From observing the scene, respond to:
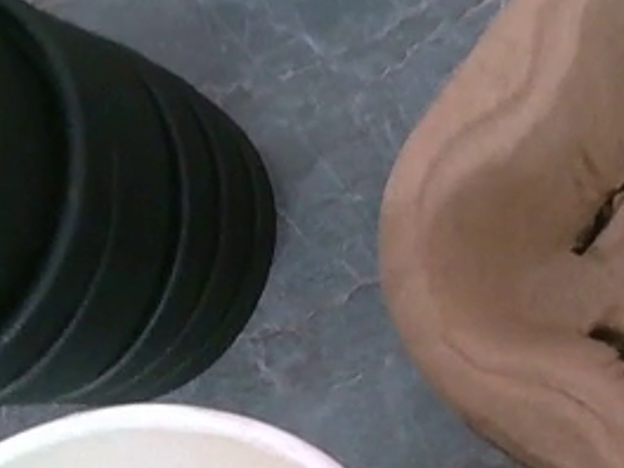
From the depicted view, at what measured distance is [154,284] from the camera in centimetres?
20.6

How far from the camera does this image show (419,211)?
0.164 meters

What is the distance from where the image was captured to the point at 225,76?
0.874ft

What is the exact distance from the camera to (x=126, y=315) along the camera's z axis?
20.4cm

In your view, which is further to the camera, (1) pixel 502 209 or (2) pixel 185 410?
(1) pixel 502 209

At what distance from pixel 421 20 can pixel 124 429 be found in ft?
0.562

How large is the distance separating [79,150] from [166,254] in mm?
29

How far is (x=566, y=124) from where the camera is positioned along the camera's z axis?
17.0cm

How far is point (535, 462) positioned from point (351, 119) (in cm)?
12.7

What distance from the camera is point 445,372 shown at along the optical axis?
0.504 feet

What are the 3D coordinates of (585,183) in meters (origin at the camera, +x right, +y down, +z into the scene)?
(0.055, -0.011, 0.185)

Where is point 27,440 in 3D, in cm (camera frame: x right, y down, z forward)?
(-3.2, 2.4, 11.1)

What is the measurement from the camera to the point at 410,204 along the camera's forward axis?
0.538 feet

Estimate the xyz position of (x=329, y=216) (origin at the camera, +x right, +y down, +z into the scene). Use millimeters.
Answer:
(5, -4, 245)

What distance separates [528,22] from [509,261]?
0.045 meters

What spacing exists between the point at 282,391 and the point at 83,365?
5.1 centimetres

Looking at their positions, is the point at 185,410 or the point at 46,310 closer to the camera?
the point at 185,410

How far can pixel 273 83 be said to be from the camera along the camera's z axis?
0.261 metres

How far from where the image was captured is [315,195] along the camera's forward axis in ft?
0.814

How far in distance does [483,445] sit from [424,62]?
0.332ft
